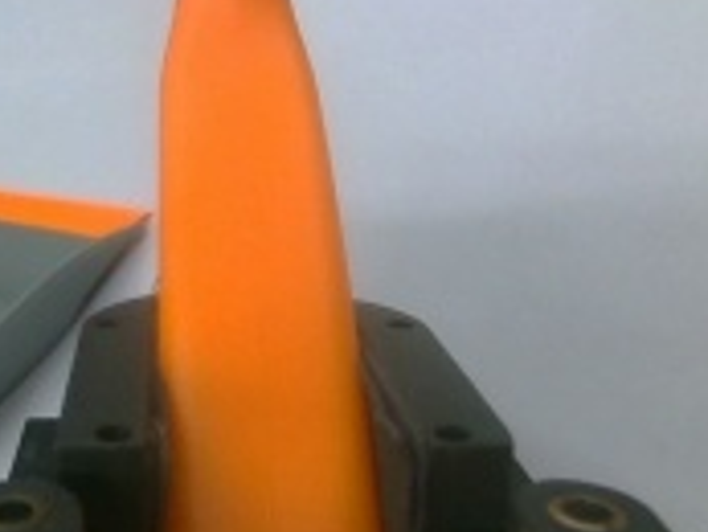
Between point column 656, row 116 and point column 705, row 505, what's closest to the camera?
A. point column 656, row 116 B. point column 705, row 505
B
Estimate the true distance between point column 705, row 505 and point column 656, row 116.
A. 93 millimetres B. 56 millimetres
A
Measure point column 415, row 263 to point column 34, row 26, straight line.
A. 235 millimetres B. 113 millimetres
A
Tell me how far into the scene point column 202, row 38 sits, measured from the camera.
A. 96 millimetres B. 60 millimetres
A
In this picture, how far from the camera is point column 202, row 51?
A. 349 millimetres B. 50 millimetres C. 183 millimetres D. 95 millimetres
D
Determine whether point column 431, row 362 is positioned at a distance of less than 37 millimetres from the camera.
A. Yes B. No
B
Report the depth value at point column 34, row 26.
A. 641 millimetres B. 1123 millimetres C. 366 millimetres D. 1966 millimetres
C
